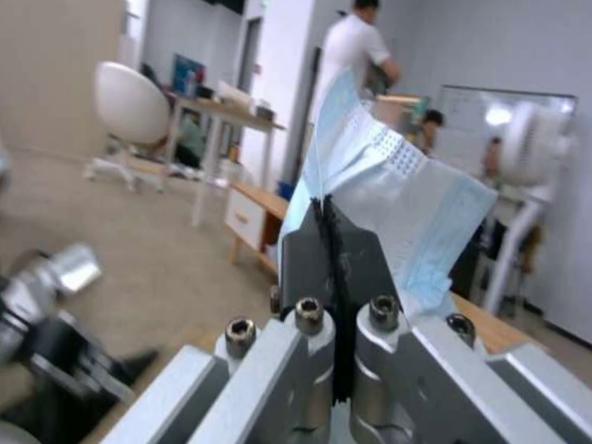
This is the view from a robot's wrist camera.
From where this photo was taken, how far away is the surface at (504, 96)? 370.1 cm from the camera.
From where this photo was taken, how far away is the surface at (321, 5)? 385.6 cm from the camera.
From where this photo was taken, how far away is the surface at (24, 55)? 305.3 cm from the camera.
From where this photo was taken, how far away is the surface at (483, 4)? 393.1 cm from the camera.
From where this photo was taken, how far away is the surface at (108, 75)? 289.1 cm from the camera.
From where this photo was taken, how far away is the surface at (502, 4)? 377.7 cm from the camera.
